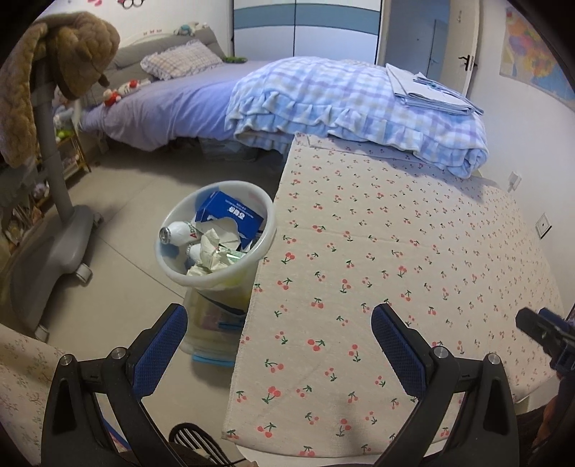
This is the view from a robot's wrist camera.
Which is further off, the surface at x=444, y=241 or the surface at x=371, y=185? The surface at x=371, y=185 is deeper.
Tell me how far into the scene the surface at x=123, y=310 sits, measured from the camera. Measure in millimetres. Approximately 510 mm.
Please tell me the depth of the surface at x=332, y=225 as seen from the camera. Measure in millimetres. Roughly 310 mm.
